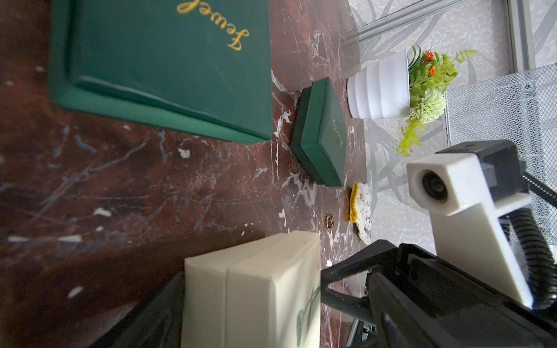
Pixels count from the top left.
> Where is the smaller green box at [318, 144] relative to my fingertips, in my own frame (inches)?
1.5 inches to the right, then 1.1 inches up, then 4.3 inches forward
> How big is the sideways gap from the hand to the yellow fuzzy strip, and which way (inches)?
6.5 inches to the right
> how far in front of the tool tip is the yellow fuzzy strip, along the approach
Use inches.
11.6 inches
